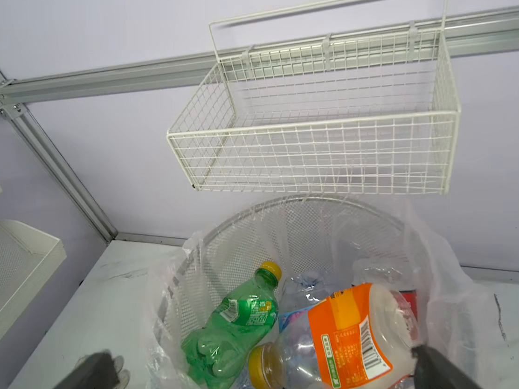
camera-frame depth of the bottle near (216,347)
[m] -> 0.292 metres
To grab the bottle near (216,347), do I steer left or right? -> Left
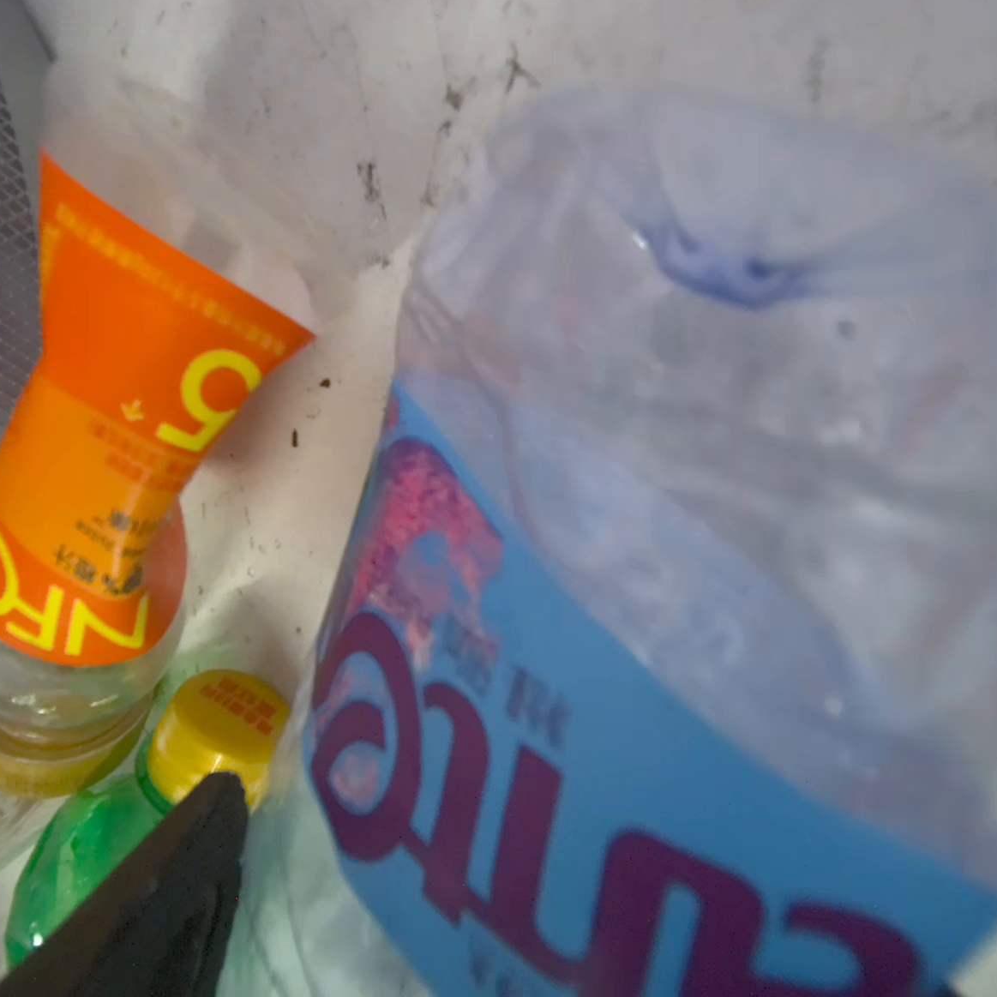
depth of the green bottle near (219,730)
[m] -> 0.130 metres
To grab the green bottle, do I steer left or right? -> Left
